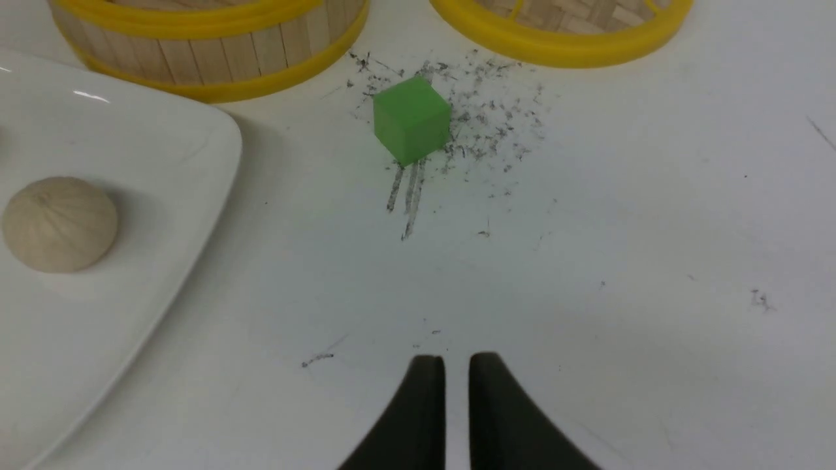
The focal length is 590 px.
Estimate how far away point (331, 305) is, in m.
0.32
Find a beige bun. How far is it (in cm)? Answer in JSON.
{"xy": [61, 224], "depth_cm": 28.9}
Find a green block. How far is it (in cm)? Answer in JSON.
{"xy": [411, 119], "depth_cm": 34.5}
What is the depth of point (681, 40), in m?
0.45
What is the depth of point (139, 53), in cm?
35.8
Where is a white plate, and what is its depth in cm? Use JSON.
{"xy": [131, 131], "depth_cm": 36.5}
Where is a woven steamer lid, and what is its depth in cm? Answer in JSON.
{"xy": [562, 46], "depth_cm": 41.2}
